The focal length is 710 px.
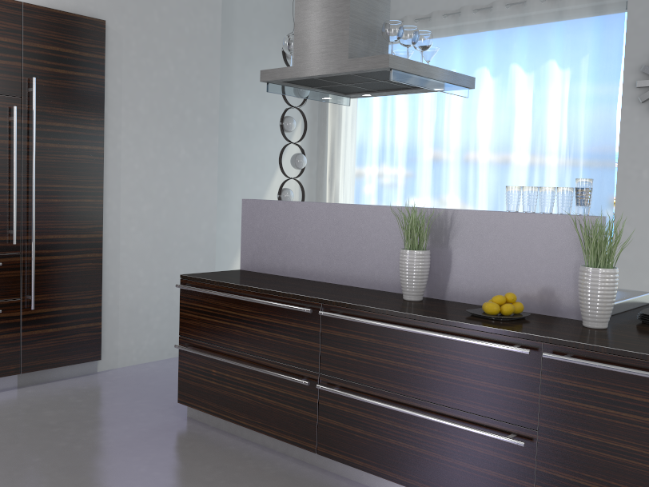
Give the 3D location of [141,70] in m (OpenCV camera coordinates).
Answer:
(-1.35, -1.28, 5.20)

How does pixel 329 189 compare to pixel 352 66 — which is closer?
pixel 352 66

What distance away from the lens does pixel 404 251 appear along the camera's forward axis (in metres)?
3.41

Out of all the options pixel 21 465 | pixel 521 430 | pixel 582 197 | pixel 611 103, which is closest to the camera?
pixel 521 430

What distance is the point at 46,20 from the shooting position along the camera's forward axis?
455cm

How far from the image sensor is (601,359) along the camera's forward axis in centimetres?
255

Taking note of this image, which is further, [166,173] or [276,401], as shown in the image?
[166,173]

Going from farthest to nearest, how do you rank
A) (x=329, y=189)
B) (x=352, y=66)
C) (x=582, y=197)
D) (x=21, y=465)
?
(x=329, y=189) > (x=352, y=66) > (x=21, y=465) > (x=582, y=197)

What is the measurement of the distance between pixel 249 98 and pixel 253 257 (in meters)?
3.23

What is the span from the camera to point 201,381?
4.02 meters

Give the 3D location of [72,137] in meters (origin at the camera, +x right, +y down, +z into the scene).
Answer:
(-1.71, -0.72, 4.75)

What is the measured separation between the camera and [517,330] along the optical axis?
278 cm

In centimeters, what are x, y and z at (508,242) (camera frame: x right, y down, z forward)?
(84, 0, 327)

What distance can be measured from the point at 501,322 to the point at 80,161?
3173 mm

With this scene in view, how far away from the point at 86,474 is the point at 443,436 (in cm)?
168

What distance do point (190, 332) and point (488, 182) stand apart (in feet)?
11.5

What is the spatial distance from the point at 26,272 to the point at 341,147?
13.1ft

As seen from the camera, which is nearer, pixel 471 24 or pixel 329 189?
pixel 471 24

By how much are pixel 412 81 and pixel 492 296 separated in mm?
1326

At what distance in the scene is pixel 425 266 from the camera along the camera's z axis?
3405mm

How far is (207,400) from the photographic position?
3.99 meters

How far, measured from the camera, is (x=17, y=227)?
14.8ft

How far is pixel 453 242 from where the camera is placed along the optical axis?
346 centimetres
